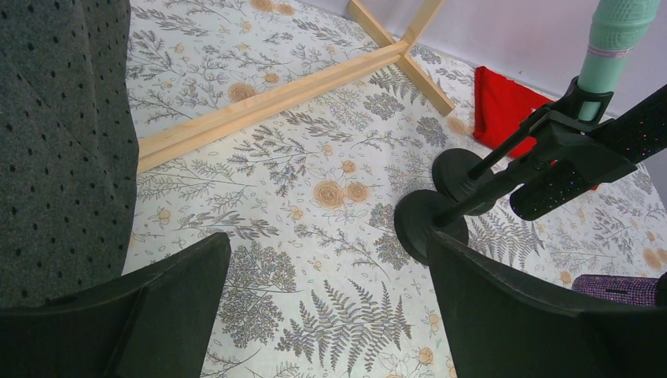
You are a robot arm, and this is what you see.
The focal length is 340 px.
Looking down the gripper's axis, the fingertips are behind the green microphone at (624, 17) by 22.5 centimeters.
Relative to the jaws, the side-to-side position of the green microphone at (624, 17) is 25.5 centimeters to the right.
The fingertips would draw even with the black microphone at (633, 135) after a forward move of 12.0 centimeters.
